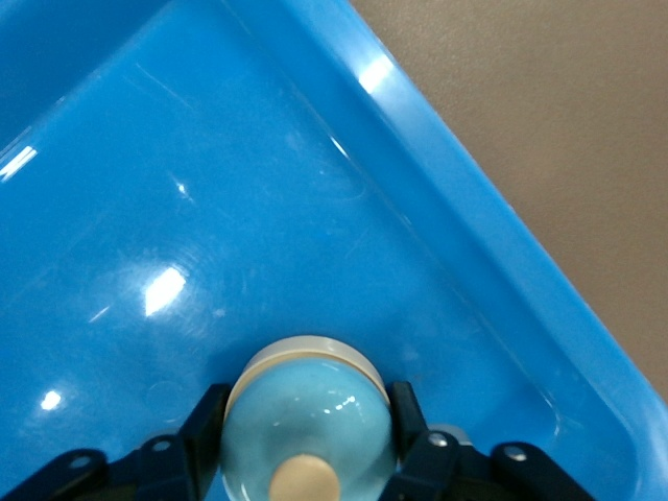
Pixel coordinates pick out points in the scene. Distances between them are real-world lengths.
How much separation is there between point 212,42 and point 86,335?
0.120 meters

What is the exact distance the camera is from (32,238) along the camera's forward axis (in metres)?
0.151

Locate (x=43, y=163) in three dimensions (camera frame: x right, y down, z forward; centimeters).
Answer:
(-10.9, -3.3, 14.8)

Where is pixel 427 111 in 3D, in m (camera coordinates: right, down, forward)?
(0.027, -0.042, 0.120)

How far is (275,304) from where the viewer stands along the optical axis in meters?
0.154

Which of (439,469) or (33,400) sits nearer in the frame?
(439,469)

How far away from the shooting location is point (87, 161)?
0.487 ft

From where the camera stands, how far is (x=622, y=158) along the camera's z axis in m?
0.151

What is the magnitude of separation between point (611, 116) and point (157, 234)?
17.6cm

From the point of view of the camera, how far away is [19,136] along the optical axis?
14.4 centimetres

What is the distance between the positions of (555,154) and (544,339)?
7.0 centimetres

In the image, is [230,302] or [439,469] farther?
[230,302]

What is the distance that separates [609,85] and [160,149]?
6.62 inches

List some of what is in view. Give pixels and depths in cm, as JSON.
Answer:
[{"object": "light-blue bell", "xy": [308, 418], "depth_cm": 11.6}, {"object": "tray floor", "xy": [157, 209], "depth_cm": 15.0}]

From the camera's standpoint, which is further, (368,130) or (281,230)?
(281,230)

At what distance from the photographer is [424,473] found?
3.70 inches

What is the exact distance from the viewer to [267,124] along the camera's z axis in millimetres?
148

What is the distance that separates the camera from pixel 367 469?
0.385 ft
